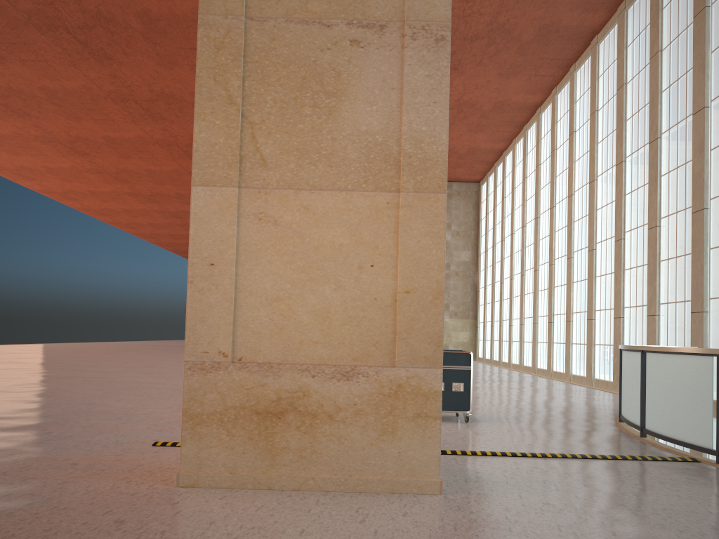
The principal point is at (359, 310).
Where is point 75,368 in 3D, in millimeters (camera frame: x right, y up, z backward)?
(-12348, -2549, -27014)

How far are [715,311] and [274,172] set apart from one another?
18351 millimetres

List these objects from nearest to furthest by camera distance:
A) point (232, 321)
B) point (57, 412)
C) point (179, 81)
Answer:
point (232, 321)
point (57, 412)
point (179, 81)

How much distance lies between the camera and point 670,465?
9.30 m

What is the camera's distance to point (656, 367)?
11.3 metres

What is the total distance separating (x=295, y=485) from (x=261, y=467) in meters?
0.45

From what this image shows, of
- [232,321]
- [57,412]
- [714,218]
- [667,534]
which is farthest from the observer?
[714,218]

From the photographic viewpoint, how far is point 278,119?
741 cm

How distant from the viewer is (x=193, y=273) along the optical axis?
7.30 metres

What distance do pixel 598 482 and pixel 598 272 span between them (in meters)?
24.6

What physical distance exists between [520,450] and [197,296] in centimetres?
596

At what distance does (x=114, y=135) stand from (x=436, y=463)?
165ft

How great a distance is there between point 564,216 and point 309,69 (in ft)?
103

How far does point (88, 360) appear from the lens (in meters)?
34.3

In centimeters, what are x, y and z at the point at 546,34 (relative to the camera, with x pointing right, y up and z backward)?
(949, 1398, -3151)

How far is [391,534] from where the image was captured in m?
5.68

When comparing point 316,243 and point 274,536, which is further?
point 316,243

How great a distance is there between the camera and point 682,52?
75.7 feet

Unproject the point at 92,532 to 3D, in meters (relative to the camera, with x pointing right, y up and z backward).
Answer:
(-2.36, -1.97, -5.50)

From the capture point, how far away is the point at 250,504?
6.55 meters

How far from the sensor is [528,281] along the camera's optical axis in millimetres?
43380

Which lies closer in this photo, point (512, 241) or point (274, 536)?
point (274, 536)

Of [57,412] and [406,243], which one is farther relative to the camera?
[57,412]
